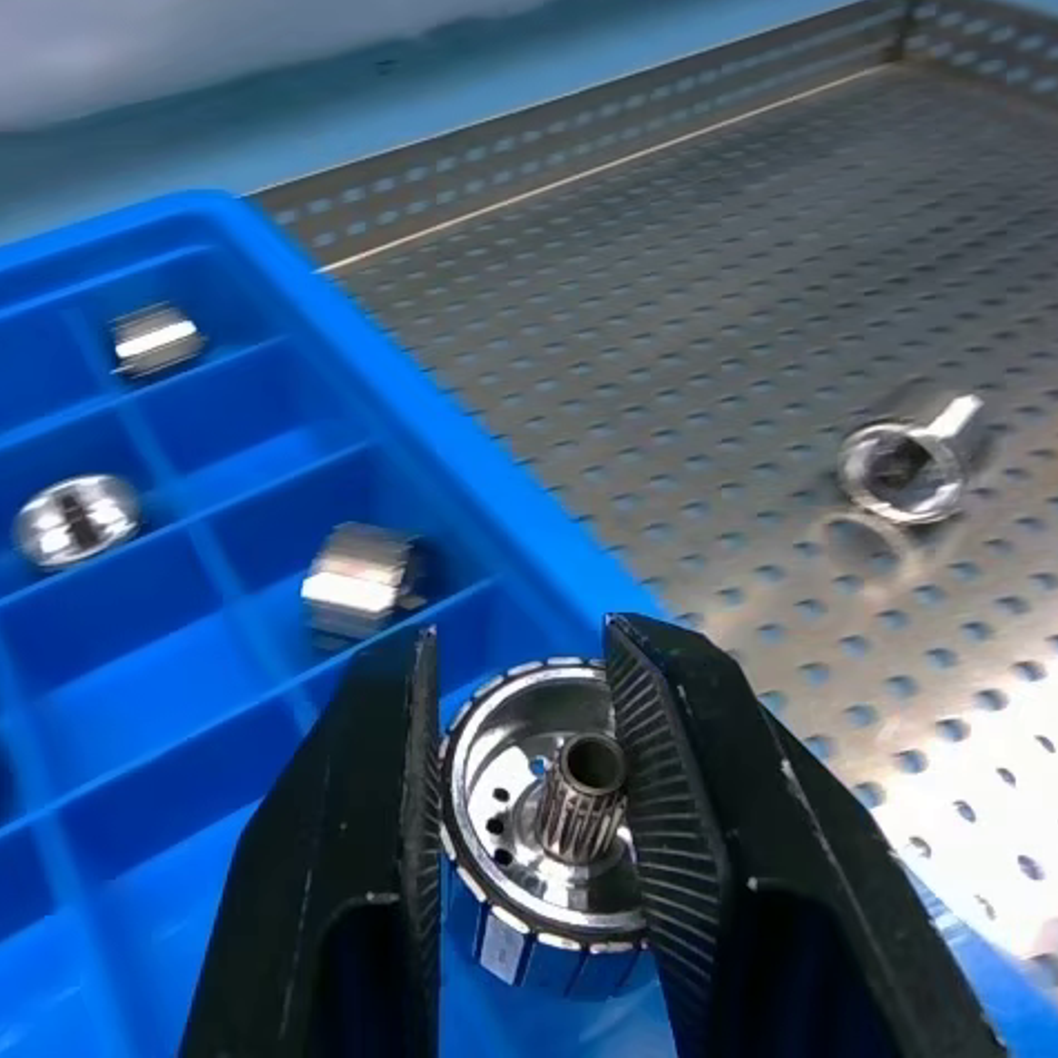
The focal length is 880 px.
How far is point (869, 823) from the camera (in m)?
0.067
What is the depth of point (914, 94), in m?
0.479
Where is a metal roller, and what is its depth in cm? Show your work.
Location: (542, 903)
Opposite edges: (530, 664), (549, 991)
Apparent span = √((549 - 530)² + (991 - 664)²) = 328 px
Actual span ≈ 4.1 cm
Depth = focal length · actual span / apparent span = 880 · 4.1 / 328 = 11.0 cm
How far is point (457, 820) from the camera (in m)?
0.108
